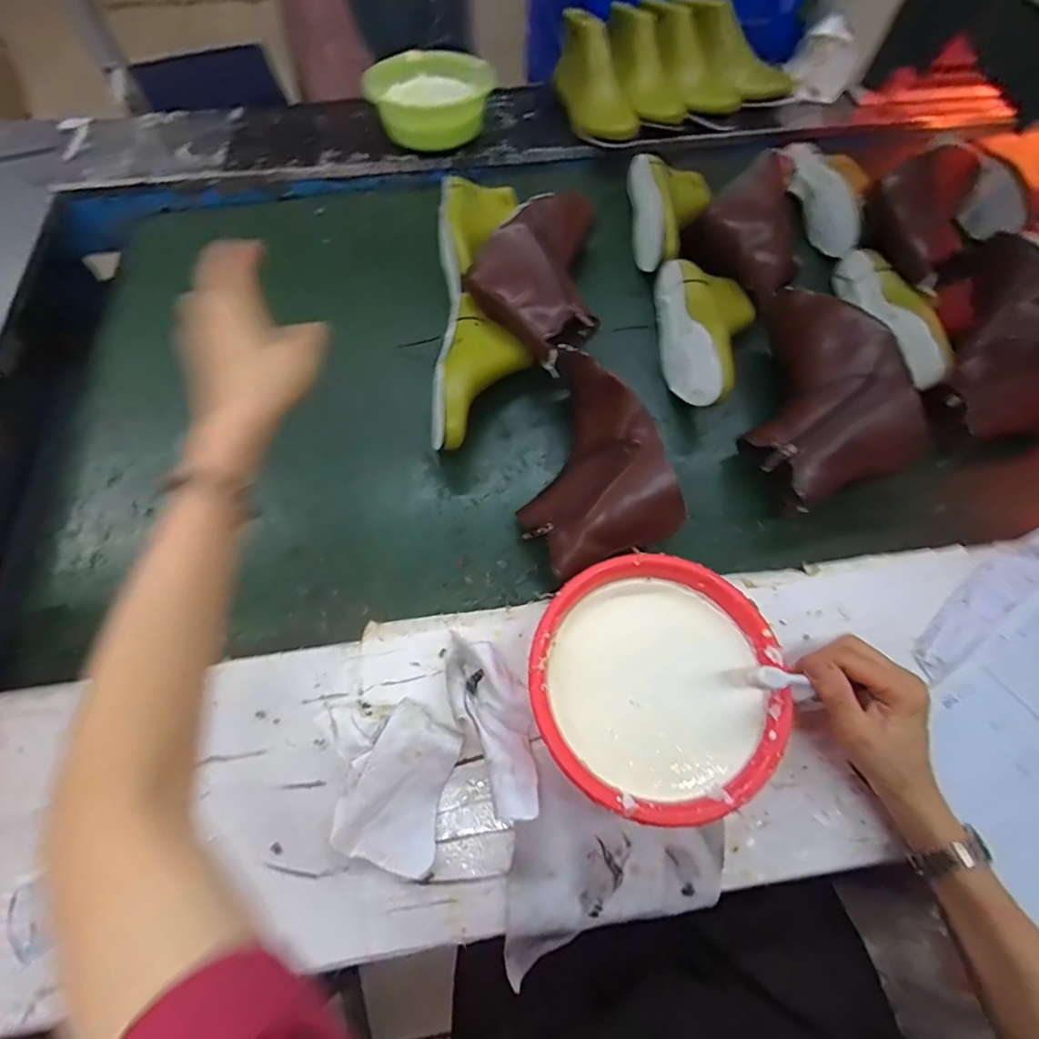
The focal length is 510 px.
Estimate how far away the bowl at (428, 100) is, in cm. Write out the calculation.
Edge pixels: (361, 87), (495, 87)
Actual size ~ 21.3 cm
Apparent size = 495 - 361 = 134 px
Depth = focal length * actual size / apparent size = 510 * 21.3 / 134 = 81.1 cm
